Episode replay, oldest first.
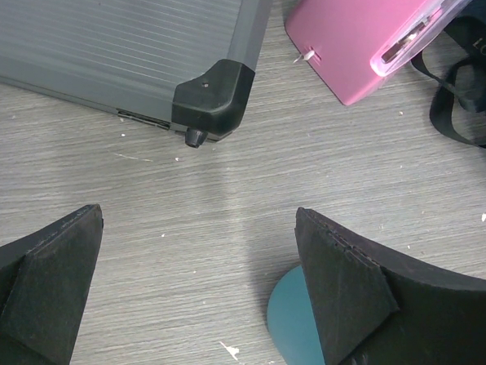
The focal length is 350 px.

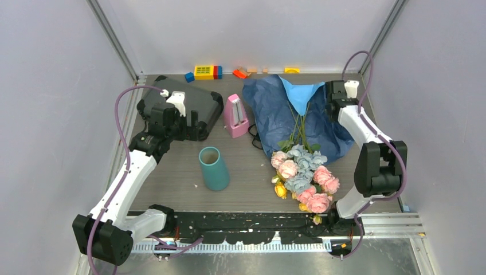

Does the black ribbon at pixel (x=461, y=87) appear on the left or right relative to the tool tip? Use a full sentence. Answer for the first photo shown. In the photo, the black ribbon at pixel (x=461, y=87) is found to the right of the gripper.
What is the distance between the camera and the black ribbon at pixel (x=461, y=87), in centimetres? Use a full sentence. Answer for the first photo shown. Relative to the camera, the black ribbon at pixel (x=461, y=87) sits at a depth of 35 cm.
